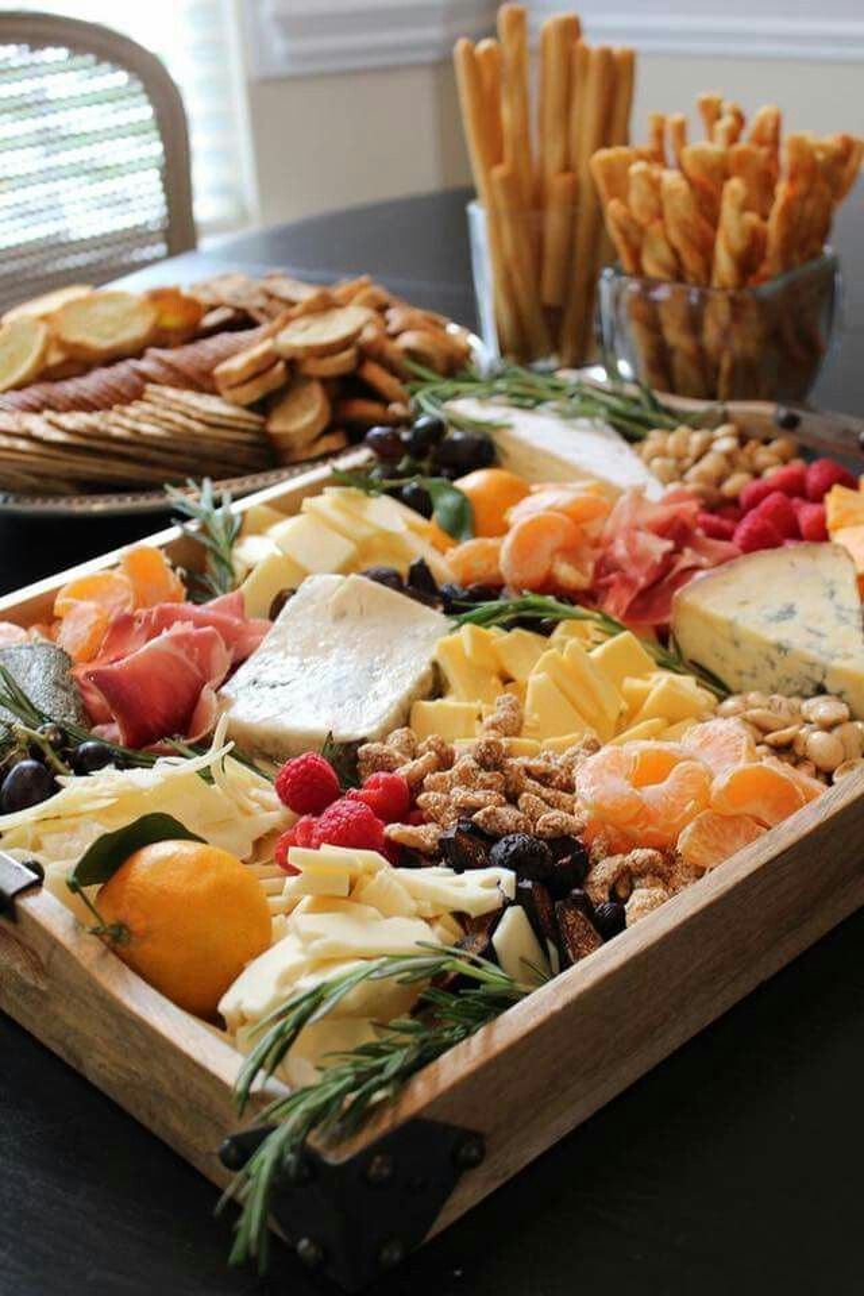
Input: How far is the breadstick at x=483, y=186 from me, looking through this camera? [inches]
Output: 56.0
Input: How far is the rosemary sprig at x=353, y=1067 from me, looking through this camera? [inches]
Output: 32.1
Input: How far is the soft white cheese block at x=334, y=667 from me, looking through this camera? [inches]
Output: 41.8
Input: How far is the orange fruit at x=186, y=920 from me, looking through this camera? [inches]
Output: 34.5
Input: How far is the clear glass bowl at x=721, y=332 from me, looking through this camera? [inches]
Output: 51.2
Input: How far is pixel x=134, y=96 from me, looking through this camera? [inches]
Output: 74.9
